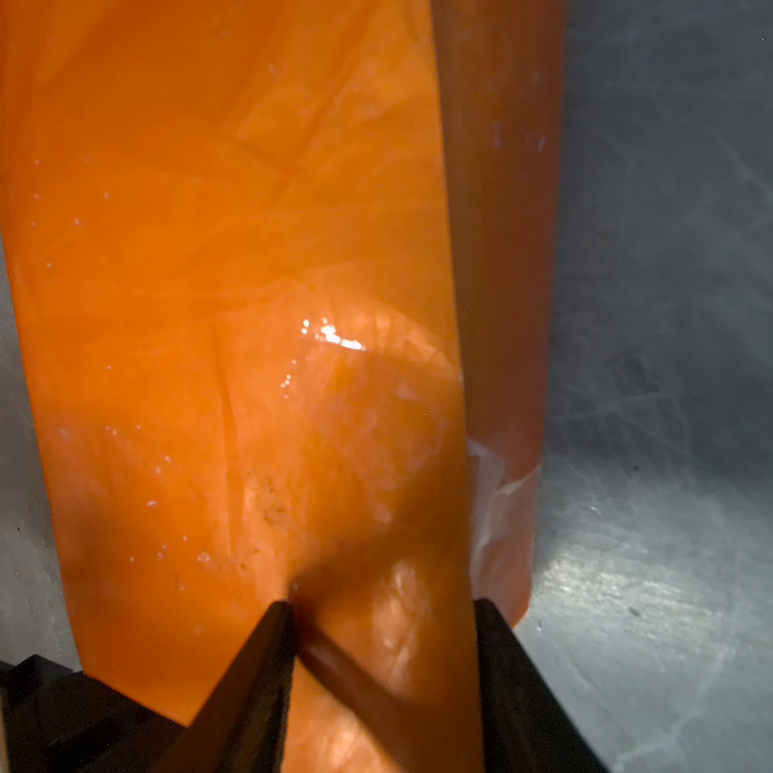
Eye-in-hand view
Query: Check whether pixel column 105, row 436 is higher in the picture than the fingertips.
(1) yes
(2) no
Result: 1
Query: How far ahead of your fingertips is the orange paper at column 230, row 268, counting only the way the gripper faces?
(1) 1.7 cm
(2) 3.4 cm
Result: 1
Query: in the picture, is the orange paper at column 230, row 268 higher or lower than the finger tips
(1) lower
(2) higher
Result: 2
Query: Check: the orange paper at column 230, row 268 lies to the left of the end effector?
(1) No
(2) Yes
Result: 2
